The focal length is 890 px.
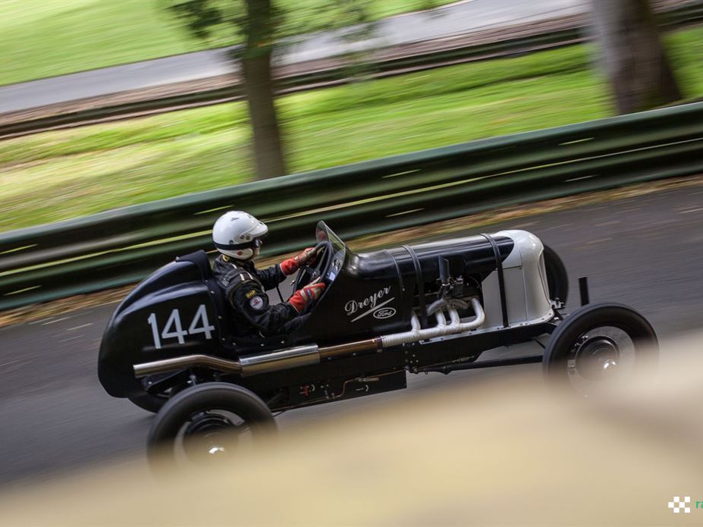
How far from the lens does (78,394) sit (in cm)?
654

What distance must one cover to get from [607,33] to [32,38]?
1716cm

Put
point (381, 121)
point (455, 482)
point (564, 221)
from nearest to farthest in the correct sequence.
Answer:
1. point (455, 482)
2. point (564, 221)
3. point (381, 121)

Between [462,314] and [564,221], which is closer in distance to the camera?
[462,314]

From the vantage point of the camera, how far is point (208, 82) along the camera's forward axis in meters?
17.4

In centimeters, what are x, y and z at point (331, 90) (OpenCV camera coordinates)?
(-37, -314, 1628)

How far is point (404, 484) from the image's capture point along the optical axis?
4.95 meters

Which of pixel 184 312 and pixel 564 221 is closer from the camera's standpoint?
pixel 184 312

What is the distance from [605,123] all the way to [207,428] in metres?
5.86

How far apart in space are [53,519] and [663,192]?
667 cm

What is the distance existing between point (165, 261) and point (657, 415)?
4990 mm

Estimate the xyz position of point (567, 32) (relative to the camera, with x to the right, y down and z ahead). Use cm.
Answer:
(422, -452, 1739)

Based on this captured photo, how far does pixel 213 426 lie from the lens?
16.5 feet

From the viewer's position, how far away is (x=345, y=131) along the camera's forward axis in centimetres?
1398

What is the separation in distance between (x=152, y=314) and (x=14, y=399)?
186 cm

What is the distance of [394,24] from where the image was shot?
20576 millimetres

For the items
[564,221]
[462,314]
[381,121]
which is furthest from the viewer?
[381,121]

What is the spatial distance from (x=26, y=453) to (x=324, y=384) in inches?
78.3

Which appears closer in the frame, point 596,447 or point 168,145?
point 596,447

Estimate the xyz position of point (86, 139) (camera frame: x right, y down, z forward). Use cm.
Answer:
(-451, -211, 1537)

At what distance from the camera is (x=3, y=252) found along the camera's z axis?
8.33 m

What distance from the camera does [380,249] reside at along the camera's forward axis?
8.74 metres

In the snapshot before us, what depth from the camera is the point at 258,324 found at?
542cm
